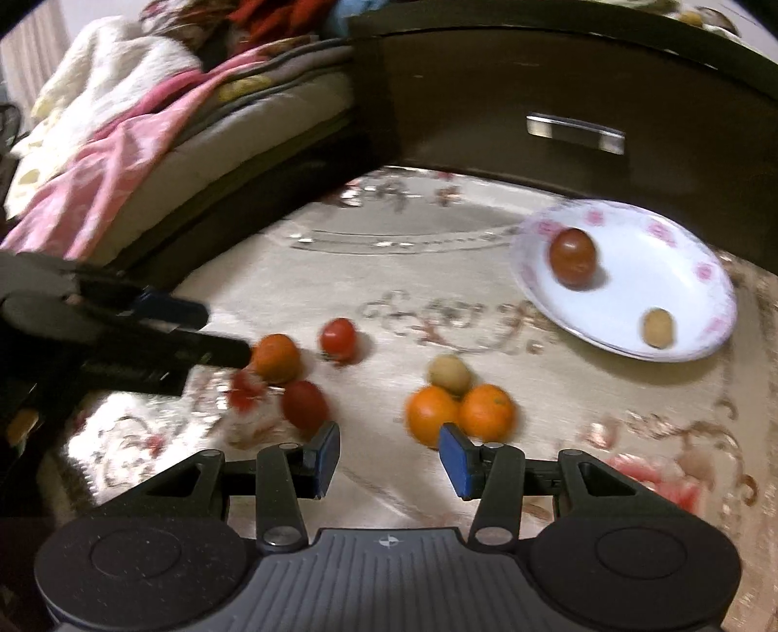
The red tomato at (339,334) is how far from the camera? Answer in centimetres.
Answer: Approximately 23.3 cm.
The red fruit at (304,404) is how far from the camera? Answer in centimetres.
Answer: Approximately 20.4 cm.
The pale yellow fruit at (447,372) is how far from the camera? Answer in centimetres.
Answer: Approximately 20.1 cm.
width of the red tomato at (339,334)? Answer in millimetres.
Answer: Approximately 25 mm.
